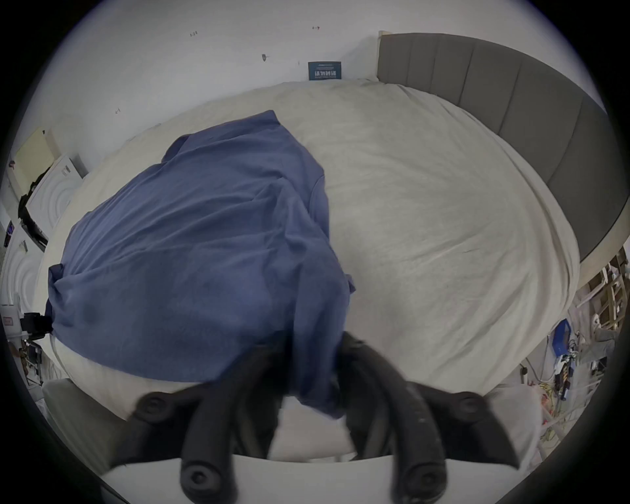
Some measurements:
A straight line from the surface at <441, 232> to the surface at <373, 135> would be 181 mm long.
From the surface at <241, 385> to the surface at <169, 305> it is 124 mm.
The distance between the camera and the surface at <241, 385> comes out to 54 mm.
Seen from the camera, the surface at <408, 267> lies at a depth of 130 mm.
